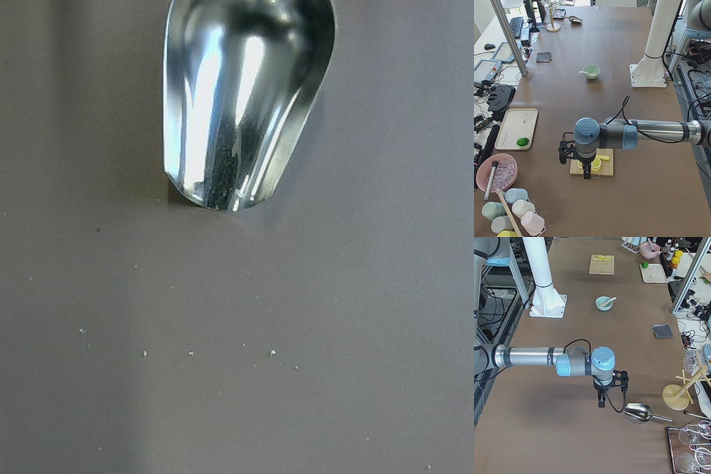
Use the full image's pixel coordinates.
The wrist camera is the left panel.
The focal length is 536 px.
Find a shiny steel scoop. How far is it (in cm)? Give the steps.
Pixel: (246, 105)
Edge pixels: (162, 105), (314, 105)
Size in the image = 314 - 162 = 152 px
Real size ≈ 8.8 cm
Depth = focal length · real size / size in the image = 536 · 8.8 / 152 = 31.0 cm
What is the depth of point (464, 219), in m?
0.339
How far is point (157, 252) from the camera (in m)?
0.338
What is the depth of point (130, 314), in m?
0.337
